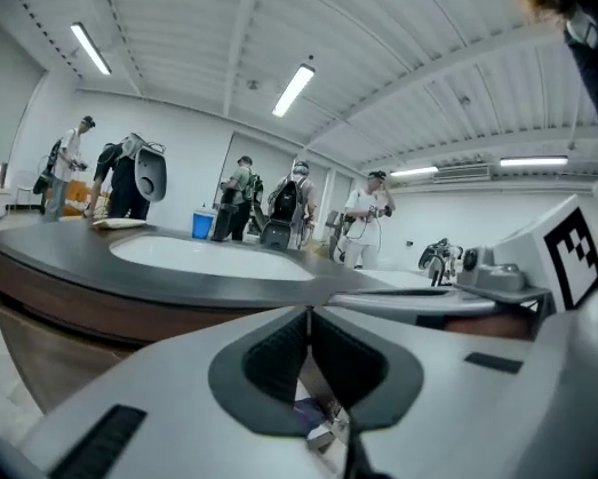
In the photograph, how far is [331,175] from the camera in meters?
4.299

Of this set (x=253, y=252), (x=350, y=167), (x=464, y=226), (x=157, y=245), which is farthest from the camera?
(x=350, y=167)

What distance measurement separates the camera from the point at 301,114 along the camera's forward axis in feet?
9.040

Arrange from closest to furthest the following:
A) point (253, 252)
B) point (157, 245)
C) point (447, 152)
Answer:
point (157, 245)
point (253, 252)
point (447, 152)

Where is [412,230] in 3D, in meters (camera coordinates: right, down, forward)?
(3.079, -0.203, 4.171)

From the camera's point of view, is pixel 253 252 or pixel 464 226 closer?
pixel 253 252

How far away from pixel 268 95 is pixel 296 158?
1.752 meters

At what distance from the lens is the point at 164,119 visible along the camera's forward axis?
8.041 ft

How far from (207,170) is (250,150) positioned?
42.31 inches

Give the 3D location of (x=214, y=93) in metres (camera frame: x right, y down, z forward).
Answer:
(-1.581, -2.631, 2.325)

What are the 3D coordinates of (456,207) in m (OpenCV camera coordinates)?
(3.704, -0.676, 3.125)

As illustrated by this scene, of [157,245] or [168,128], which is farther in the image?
[168,128]

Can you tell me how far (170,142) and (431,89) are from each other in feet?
14.538

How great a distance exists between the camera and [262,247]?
2.148 ft

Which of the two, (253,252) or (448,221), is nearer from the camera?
(253,252)

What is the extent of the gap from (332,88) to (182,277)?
2.879 m

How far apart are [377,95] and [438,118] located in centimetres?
107.6

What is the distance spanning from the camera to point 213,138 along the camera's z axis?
119.51 inches

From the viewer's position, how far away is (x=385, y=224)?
16.199 feet

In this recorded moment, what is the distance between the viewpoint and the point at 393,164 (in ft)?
11.087

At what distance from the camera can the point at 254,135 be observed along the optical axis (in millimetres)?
3393

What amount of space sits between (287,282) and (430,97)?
2.891 meters

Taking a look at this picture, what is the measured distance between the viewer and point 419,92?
148.6 cm
